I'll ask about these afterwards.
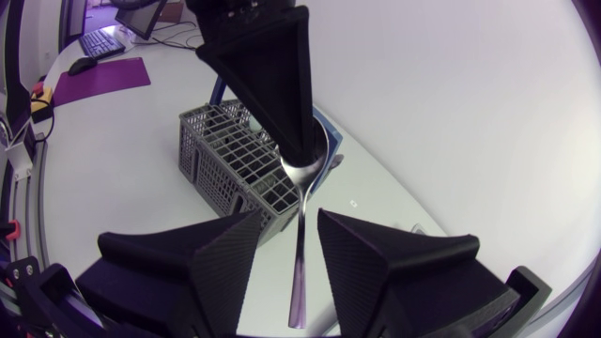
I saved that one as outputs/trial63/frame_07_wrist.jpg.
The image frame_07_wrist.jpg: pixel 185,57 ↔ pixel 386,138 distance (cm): 81.4
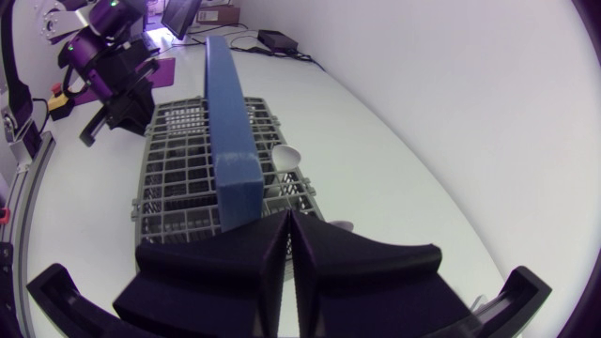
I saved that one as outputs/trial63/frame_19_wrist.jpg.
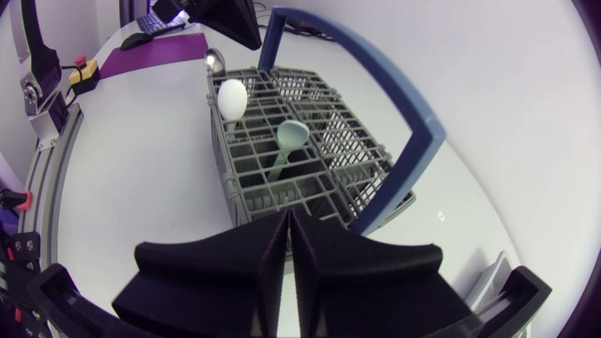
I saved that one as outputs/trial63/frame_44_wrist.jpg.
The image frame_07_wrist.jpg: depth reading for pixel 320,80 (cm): 77.5
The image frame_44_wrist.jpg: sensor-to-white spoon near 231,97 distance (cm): 15.5
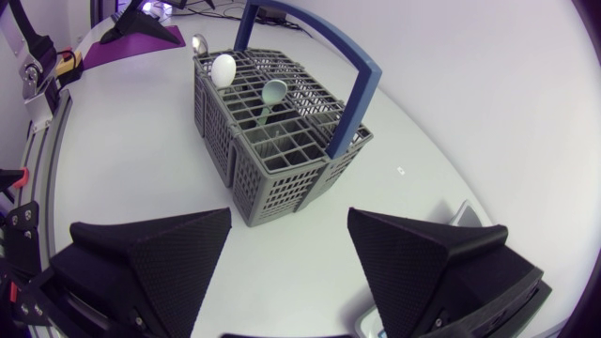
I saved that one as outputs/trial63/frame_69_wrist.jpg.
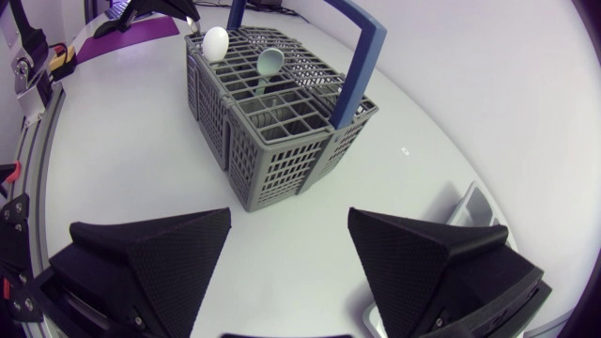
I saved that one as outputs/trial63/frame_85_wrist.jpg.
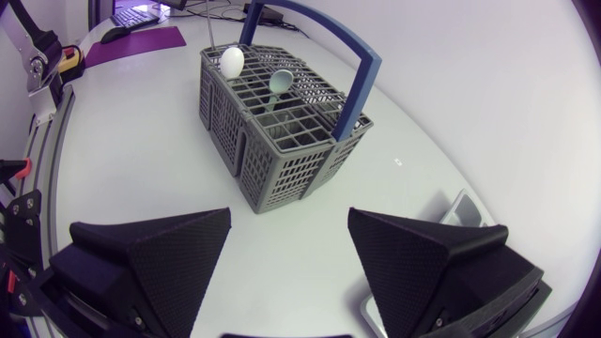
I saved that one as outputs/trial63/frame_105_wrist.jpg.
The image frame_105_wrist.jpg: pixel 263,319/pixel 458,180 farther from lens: pixel 458,180
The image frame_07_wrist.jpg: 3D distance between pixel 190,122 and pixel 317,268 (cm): 31.5
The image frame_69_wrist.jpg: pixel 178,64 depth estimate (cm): 43.6
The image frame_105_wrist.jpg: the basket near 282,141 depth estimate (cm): 18.5
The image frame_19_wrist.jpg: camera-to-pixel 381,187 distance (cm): 38.7
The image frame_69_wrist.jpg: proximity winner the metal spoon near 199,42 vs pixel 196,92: metal spoon near 199,42
